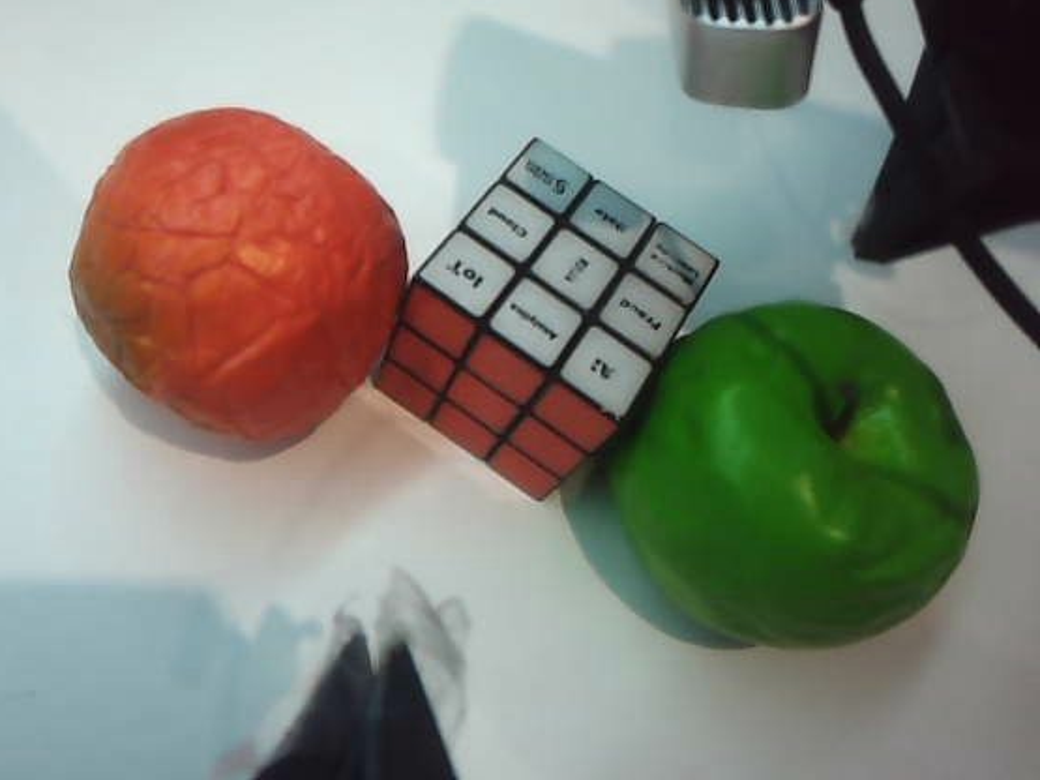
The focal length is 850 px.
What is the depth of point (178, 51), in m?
0.273
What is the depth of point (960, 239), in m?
0.205
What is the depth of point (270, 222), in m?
0.169
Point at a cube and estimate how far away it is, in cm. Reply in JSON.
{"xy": [538, 321], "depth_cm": 19.0}
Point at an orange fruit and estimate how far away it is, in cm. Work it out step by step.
Pixel: (238, 269)
Edge pixels: (96, 185), (379, 355)
Size in the image = sqrt((379 - 96)^2 + (355 - 185)^2) = 330 px
Actual size: about 6.9 cm
Distance from the camera = focal length * actual size / size in the image = 850 * 6.9 / 330 = 17.8 cm
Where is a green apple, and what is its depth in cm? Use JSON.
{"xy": [791, 475], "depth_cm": 18.0}
